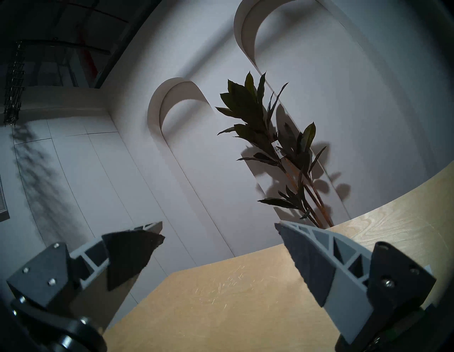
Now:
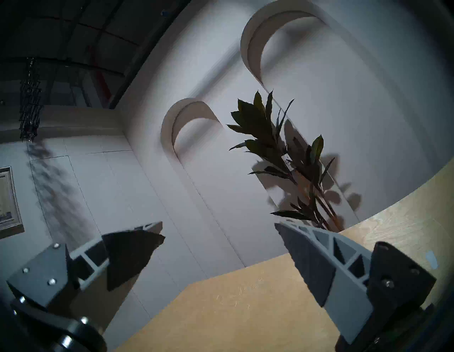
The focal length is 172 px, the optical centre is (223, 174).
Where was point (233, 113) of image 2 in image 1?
[222, 95]
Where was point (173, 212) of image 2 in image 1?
[160, 197]
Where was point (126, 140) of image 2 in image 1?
[112, 121]
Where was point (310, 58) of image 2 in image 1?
[307, 42]
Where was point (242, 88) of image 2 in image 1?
[233, 69]
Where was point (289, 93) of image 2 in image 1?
[283, 77]
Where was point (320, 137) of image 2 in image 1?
[312, 124]
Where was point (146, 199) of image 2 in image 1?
[132, 184]
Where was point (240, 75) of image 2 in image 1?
[232, 55]
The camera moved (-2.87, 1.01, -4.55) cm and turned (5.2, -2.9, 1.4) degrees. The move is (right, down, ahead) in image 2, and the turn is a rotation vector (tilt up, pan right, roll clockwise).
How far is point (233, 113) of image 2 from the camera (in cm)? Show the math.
In image 1: (222, 95)
Lens distortion: small
With the camera's turn undone = (222, 95) rotated by (-5.2, 2.9, -1.4) degrees = (229, 113)
Disparity in x = 229 - 233 = -4 px, too small to triangulate
Depth by eye ≈ 116.6 cm
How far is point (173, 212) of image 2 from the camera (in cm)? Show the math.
In image 1: (160, 197)
Lens distortion: small
With the camera's turn undone = (160, 197) rotated by (-5.2, 2.9, -1.4) degrees = (170, 214)
Disparity in x = 170 - 173 = -3 px, too small to triangulate
Depth by eye ≈ 209.3 cm
